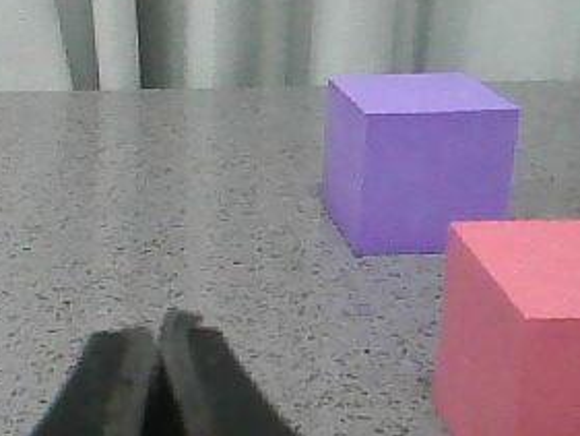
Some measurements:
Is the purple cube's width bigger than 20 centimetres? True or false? False
